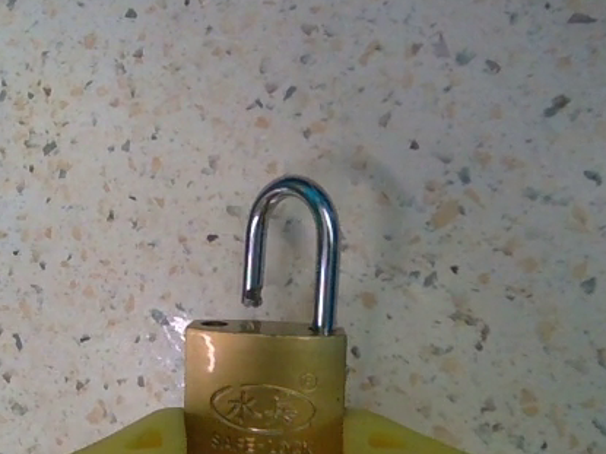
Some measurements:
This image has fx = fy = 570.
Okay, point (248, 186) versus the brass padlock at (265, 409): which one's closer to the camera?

the brass padlock at (265, 409)

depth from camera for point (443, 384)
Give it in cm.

about 9.8 cm

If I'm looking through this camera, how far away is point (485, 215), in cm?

about 9.8 cm

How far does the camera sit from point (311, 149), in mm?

about 108 mm

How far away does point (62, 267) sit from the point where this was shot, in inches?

about 4.9 in

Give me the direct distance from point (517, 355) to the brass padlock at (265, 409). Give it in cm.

about 4.2 cm

